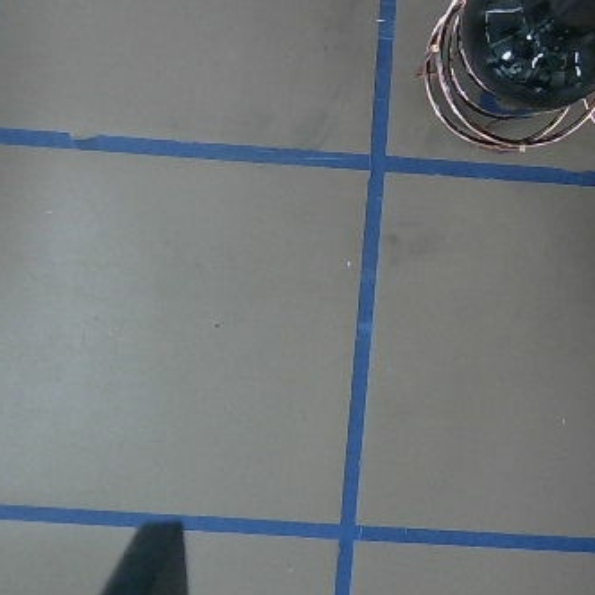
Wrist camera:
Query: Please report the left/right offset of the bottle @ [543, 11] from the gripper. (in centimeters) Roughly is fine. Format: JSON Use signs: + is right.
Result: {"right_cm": 5}
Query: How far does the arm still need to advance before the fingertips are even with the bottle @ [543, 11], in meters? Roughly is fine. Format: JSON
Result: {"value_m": 0.17}
